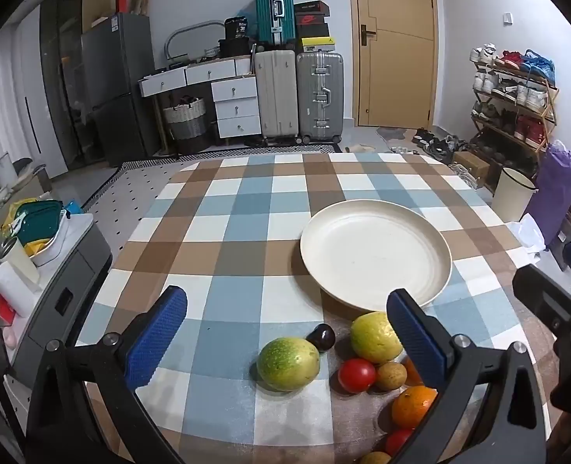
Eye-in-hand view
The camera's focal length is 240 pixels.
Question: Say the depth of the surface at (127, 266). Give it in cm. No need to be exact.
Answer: approximately 30 cm

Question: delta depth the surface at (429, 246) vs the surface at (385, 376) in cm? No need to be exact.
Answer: approximately 13 cm

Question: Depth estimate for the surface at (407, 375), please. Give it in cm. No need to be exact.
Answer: approximately 17 cm

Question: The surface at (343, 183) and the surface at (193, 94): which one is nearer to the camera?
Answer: the surface at (343, 183)

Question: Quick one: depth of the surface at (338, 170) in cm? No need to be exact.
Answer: approximately 50 cm

